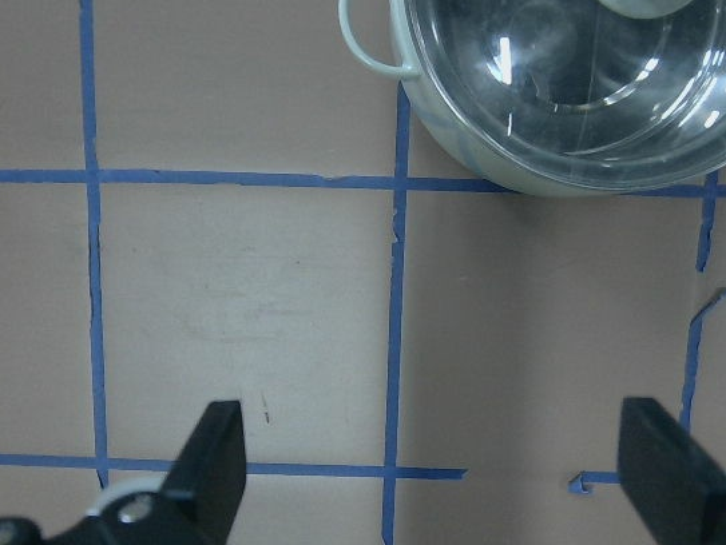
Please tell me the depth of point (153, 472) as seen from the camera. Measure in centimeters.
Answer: 52.3 cm
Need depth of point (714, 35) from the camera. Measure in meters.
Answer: 0.378 m
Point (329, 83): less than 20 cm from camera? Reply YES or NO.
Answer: NO
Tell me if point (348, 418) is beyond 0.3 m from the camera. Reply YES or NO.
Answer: YES
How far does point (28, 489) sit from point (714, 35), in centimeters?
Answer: 61.2 cm
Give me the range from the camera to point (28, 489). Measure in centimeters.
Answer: 52.9 cm
